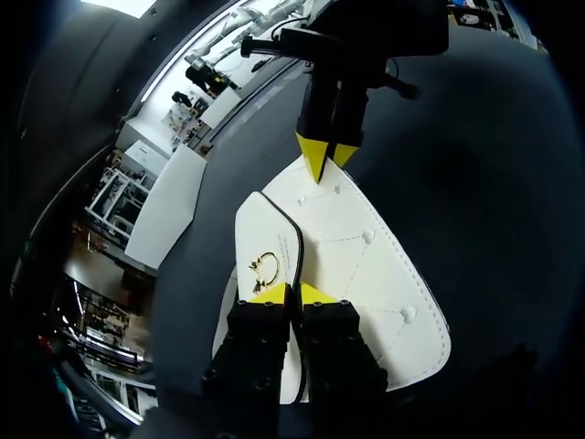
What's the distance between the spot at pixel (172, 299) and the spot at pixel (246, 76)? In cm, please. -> 539 centimeters
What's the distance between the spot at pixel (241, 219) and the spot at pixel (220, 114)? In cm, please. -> 140 centimeters
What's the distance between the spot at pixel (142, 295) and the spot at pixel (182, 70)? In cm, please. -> 537 centimeters
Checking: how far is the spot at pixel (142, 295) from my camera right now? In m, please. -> 2.94 meters, roughly.
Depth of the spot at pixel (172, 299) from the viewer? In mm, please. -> About 372 millimeters.
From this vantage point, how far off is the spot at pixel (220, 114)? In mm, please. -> Looks like 1258 millimeters.
